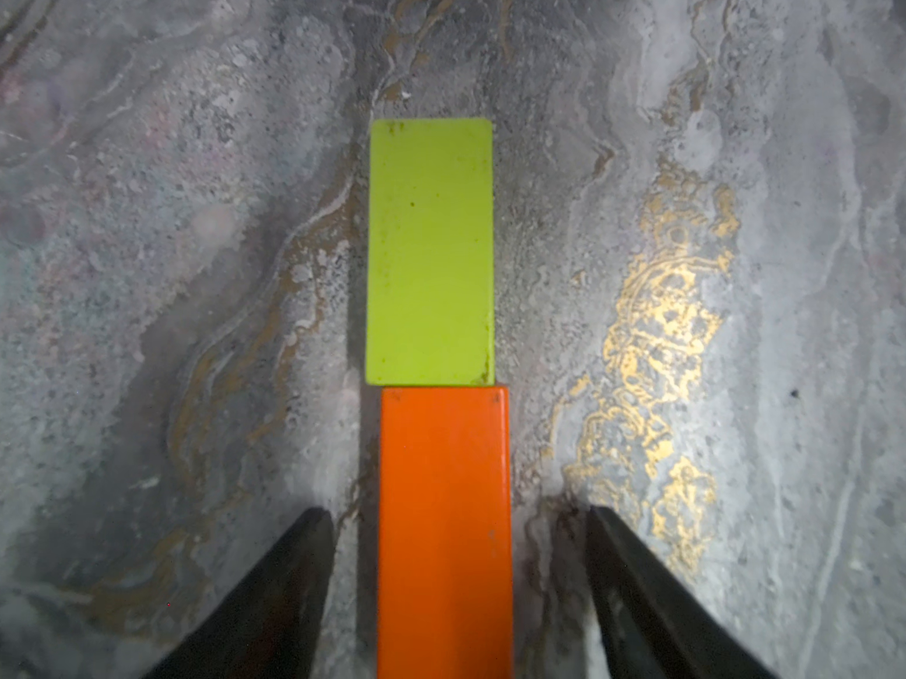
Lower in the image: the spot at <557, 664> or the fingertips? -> the spot at <557, 664>
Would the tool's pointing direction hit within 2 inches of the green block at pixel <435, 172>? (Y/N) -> N
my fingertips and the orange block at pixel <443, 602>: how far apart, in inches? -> 0.6
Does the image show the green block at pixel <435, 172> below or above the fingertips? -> above
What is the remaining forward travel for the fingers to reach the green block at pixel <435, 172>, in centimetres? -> 3.2
